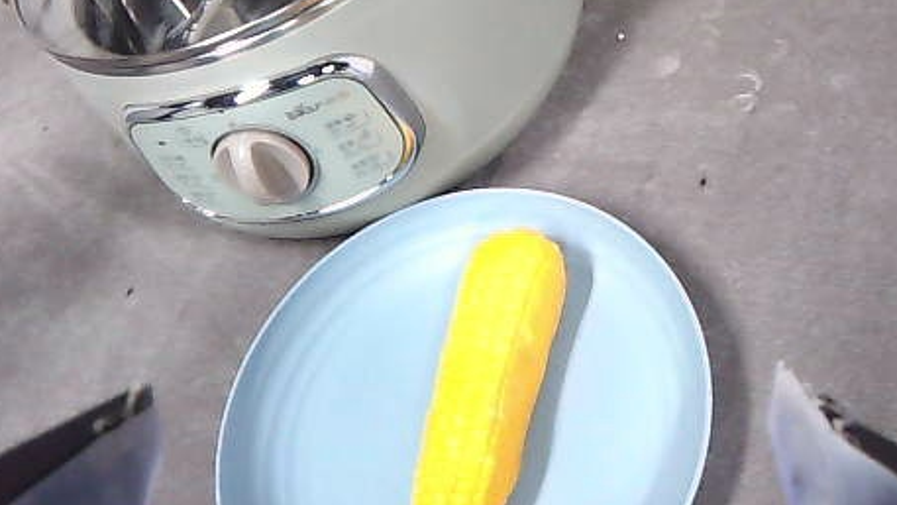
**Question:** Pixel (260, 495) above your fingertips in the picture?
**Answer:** No.

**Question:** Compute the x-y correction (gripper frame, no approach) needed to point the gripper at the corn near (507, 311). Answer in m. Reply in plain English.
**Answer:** In the end effector's frame, pointing the fingers straight at the corn near (507, 311) calls for a shift of 0.014 m right and 0.075 m down.

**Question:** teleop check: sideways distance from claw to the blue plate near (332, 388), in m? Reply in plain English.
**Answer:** Taken left-right from the claw, the blue plate near (332, 388) is located 0.060 m left.

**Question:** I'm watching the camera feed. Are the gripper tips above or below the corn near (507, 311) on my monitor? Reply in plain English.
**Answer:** The gripper tips appear below the corn near (507, 311) in the shot.

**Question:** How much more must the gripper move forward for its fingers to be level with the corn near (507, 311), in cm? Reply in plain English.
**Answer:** The corn near (507, 311) lies ahead of the gripper tips, along the gripper axis, by 18.9 cm.

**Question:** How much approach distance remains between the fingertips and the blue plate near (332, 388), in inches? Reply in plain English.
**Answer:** The remaining forward travel before the fingers are even with the blue plate near (332, 388) is 8.6 in.

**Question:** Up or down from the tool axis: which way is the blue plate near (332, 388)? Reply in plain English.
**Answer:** For pointing at the blue plate near (332, 388), the required vertical shift in the gripper's own frame is down.

